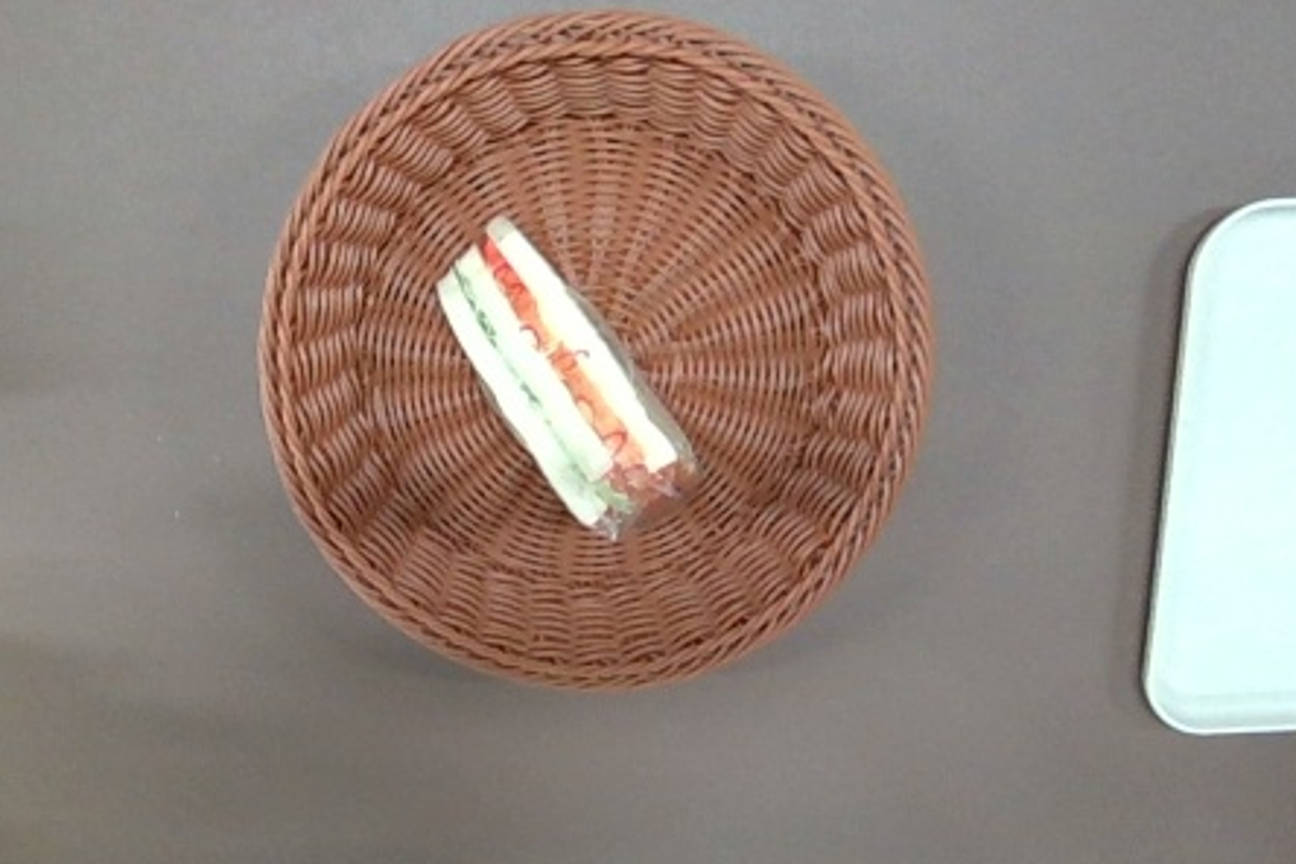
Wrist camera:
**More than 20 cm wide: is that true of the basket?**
yes

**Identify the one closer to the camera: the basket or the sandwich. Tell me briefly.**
the sandwich

